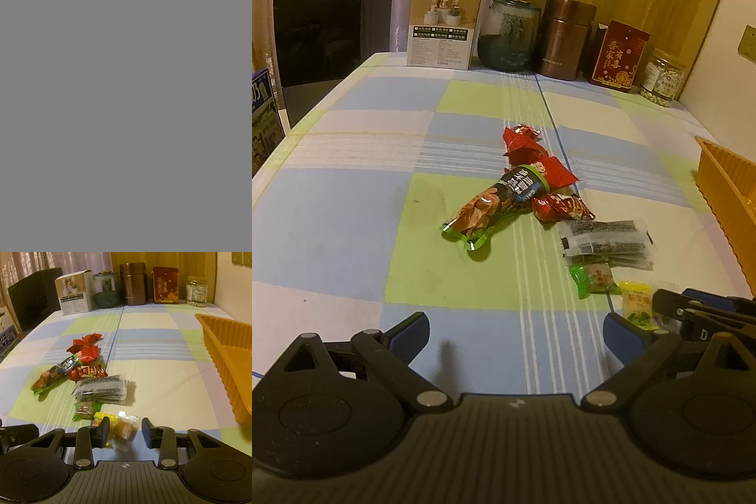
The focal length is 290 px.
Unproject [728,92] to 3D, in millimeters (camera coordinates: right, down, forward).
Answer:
(554, -394, 474)

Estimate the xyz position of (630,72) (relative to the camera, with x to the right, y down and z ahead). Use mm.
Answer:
(294, -421, 538)

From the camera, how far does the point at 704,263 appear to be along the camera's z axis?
10.47 inches

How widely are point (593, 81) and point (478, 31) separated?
283 millimetres

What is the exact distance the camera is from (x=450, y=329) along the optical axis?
190 mm

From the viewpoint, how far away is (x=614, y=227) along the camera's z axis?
24.6 cm

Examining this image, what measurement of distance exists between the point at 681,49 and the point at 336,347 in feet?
3.002

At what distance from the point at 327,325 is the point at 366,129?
0.264 meters

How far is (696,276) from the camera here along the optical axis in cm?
25.2

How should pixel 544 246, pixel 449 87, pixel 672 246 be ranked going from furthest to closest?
pixel 449 87 > pixel 672 246 > pixel 544 246

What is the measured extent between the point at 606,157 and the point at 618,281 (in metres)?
0.206

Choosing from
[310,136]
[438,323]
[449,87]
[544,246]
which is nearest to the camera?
[438,323]

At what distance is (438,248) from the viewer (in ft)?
0.755

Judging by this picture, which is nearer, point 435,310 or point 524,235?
point 435,310

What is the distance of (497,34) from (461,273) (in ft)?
1.707

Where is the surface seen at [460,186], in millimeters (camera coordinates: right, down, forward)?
(-43, -64, 280)

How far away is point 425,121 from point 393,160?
0.099 m

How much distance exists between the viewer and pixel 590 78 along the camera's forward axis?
56.6 centimetres

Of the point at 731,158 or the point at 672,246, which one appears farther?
the point at 731,158

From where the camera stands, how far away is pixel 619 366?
0.189 m

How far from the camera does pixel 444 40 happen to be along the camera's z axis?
0.449 metres

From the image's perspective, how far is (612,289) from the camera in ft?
0.757

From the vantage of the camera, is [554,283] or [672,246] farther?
[672,246]
